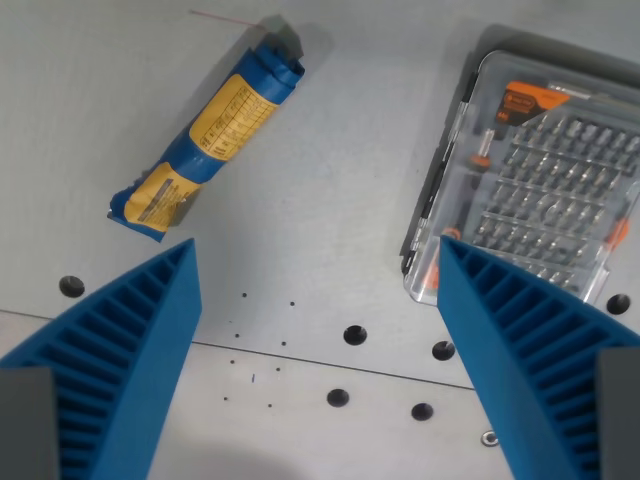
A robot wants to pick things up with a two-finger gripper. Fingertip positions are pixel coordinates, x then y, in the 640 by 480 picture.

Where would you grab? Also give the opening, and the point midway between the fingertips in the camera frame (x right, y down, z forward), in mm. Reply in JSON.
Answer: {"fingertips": [[171, 113], [240, 168]], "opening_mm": 55, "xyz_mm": [-75, -67, 389]}

